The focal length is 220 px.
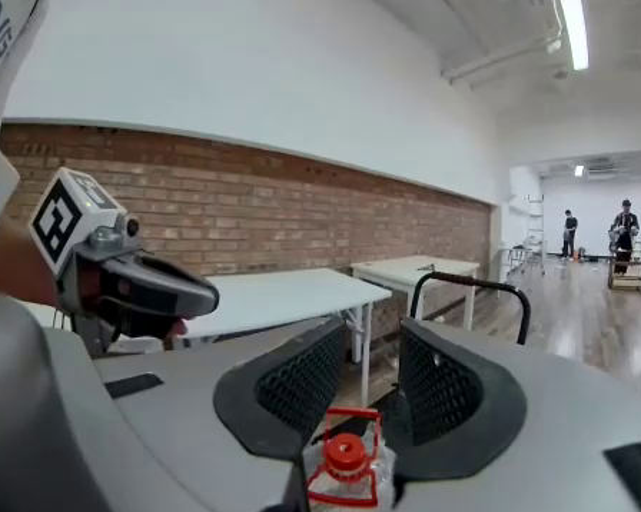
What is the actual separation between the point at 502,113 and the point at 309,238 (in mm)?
3845

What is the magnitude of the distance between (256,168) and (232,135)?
23.9 cm

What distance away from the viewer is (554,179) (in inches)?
123.11

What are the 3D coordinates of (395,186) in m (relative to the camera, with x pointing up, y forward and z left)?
(0.569, 1.637, -0.611)

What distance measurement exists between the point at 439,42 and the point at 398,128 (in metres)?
1.466

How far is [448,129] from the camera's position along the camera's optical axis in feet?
5.607

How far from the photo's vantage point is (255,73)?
89.2cm

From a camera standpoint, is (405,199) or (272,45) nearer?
(272,45)

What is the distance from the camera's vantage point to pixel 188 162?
97.5 centimetres

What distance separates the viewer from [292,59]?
3.120 feet

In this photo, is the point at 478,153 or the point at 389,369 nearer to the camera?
the point at 389,369

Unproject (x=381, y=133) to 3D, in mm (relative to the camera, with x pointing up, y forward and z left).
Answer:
(864, 1322, -407)

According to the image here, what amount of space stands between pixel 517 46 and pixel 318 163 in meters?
2.230

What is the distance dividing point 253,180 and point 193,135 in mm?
383

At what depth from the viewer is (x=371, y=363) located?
1559mm

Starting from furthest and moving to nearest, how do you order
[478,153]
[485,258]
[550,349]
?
[485,258] > [478,153] > [550,349]

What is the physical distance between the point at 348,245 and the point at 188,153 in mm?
1103

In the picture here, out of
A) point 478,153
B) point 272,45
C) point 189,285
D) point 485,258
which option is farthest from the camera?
point 485,258

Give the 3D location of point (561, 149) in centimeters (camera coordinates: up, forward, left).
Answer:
(138.1, 159.8, -333.9)

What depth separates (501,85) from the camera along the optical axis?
175.1cm

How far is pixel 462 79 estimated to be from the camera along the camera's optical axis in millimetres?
1564

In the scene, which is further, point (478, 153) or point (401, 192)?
point (478, 153)

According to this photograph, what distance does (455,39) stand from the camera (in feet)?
4.217
